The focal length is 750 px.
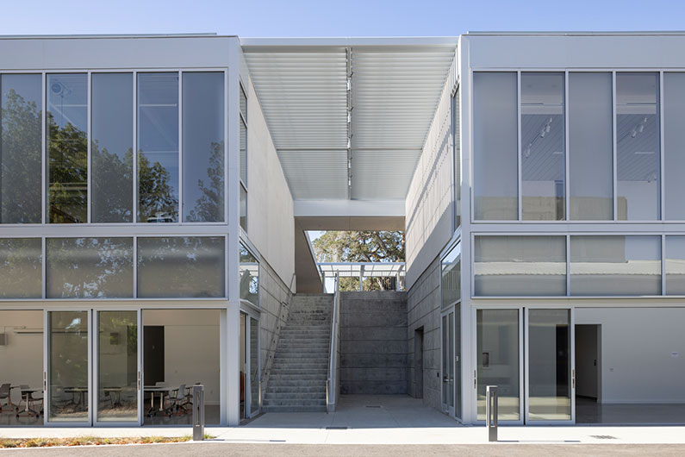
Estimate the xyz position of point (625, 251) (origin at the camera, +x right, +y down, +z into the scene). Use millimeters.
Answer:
(5205, 421, 13883)

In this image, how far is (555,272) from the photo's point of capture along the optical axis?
13781mm

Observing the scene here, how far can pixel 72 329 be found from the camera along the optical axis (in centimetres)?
1377

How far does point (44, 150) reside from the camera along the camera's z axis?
14.1 metres

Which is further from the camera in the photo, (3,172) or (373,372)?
(373,372)

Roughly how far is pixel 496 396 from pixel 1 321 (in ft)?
48.1

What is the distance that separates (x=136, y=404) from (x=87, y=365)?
1136mm

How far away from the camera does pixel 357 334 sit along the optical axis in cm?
2730

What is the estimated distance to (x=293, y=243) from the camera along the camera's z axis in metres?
29.0

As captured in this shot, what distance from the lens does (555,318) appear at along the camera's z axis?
45.0ft

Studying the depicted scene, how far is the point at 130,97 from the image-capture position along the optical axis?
1405 cm

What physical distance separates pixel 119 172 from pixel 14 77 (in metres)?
2.78

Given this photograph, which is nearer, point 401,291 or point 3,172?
point 3,172

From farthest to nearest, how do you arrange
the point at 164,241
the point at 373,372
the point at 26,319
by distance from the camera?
the point at 373,372 → the point at 26,319 → the point at 164,241

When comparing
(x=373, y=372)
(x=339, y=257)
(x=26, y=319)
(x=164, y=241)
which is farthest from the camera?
(x=339, y=257)

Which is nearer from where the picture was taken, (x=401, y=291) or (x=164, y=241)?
(x=164, y=241)

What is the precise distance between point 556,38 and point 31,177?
10124 mm

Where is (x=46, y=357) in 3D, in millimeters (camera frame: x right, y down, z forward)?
(-5361, 2330, 13633)

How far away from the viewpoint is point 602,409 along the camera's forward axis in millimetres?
17906

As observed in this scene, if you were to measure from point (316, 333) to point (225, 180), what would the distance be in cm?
951

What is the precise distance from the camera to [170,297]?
1373 cm

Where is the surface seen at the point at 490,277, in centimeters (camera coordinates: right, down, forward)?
(270, 89, 1374)

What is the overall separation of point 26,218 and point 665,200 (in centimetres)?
1188
